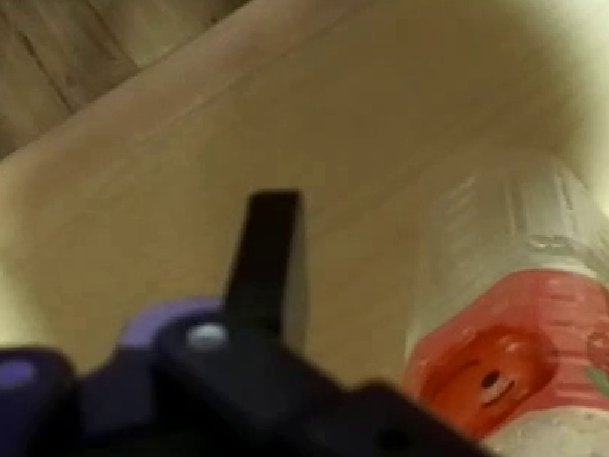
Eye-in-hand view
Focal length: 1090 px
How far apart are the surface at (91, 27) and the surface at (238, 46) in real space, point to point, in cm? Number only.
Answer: 83.3
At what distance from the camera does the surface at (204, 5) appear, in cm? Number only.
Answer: 123.9
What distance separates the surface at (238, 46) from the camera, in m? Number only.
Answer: 0.476
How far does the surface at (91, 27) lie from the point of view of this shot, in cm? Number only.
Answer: 126.6
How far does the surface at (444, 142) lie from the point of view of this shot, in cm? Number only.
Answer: 47.4
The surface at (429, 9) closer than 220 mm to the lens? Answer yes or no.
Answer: No
